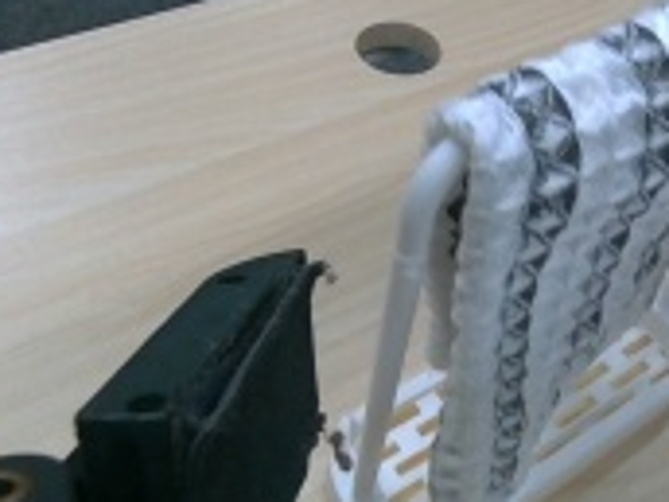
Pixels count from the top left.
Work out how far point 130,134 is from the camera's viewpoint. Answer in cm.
43.7 cm
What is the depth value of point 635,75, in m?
0.174 m
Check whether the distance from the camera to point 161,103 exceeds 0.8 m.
Nope
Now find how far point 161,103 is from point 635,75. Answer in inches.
12.5 in
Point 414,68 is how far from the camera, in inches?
19.7 in
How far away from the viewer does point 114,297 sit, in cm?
37.5 cm
